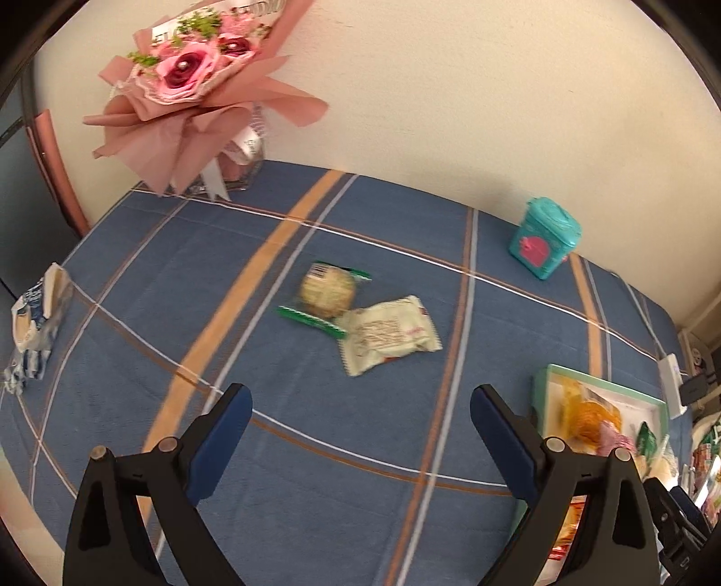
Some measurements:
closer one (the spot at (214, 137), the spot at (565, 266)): spot at (214, 137)
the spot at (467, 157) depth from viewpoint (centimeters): 33.8
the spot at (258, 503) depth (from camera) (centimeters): 16.6
